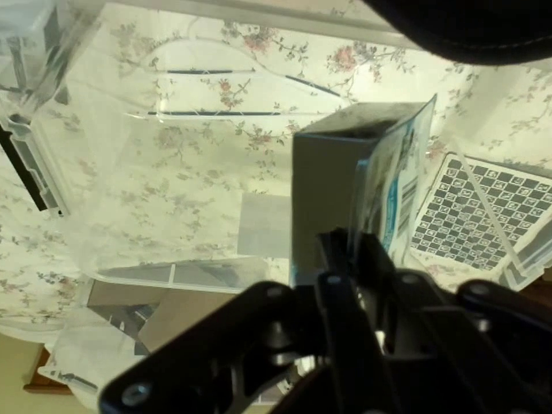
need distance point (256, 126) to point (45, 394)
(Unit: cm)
About 141.5 cm apart.

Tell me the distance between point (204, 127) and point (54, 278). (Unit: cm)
My estimate is 68.8 cm.

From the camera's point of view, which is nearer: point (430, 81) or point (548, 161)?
Point (430, 81) sits closer.

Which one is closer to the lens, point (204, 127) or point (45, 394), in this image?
Pretty sure it's point (204, 127).

